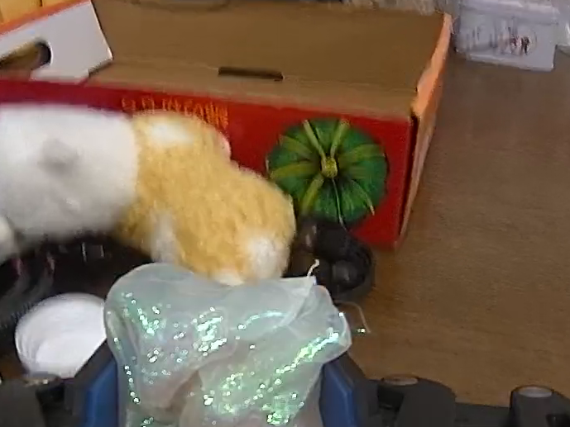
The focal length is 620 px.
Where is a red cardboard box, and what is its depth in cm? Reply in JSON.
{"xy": [254, 56], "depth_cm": 51.3}
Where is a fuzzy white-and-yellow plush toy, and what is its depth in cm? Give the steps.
Position in the image: (153, 179)
Endpoints: (128, 244), (143, 113)
Apparent size = √((143 - 128)² + (244 - 113)²) = 132 px
Real size ≈ 5.7 cm
Depth = focal length × real size / apparent size = 620 × 5.7 / 132 = 26.8 cm
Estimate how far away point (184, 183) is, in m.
0.241
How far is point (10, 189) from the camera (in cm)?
21.9
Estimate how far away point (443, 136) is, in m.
0.410
